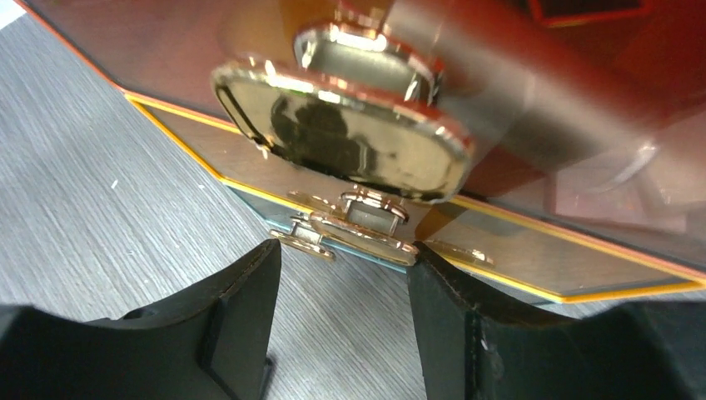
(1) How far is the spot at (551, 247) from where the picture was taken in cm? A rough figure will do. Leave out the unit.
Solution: 10
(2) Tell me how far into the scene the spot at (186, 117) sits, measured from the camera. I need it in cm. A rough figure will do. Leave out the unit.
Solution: 10
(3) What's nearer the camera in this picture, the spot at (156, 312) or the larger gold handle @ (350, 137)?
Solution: larger gold handle @ (350, 137)
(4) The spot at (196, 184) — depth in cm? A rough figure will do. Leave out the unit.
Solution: 26
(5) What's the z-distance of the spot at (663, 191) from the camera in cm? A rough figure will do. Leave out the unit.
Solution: 6
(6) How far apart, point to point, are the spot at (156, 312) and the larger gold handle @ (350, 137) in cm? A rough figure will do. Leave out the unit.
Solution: 6
